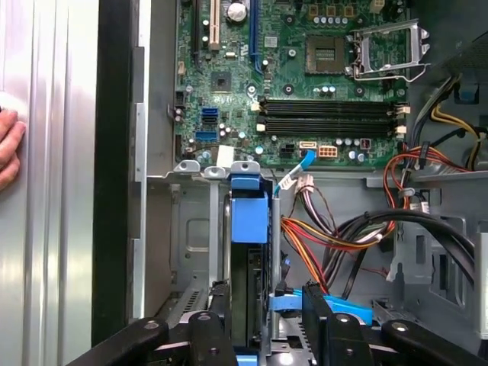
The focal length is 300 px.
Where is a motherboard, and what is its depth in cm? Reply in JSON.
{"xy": [270, 89], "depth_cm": 32.1}
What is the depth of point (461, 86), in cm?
32.6
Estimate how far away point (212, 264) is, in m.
0.18
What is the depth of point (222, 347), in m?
0.09
